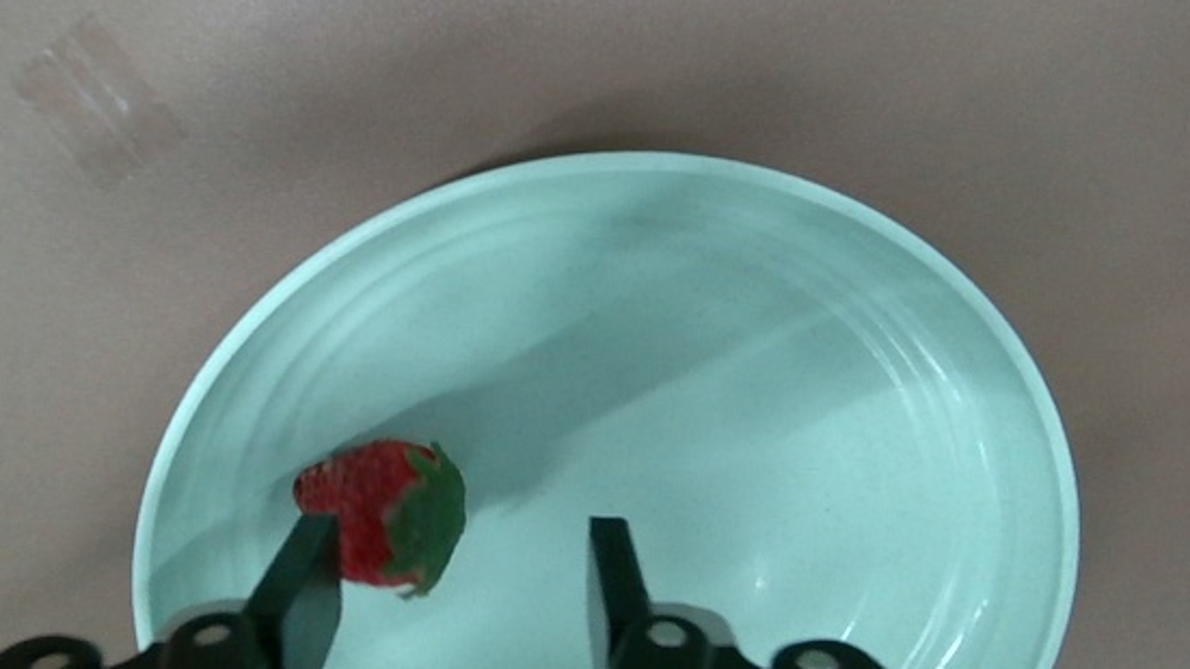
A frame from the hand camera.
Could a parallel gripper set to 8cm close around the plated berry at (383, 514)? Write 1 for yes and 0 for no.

1

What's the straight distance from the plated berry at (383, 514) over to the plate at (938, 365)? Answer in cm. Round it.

12

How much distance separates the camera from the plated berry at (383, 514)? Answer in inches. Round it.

7

